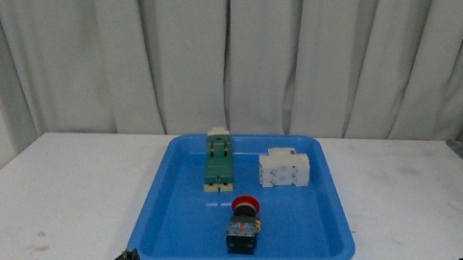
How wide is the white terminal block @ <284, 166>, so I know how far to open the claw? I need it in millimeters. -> roughly 78 mm
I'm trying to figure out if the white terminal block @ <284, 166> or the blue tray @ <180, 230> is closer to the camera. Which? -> the blue tray
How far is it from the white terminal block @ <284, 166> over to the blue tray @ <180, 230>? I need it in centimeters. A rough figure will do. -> roughly 19 cm
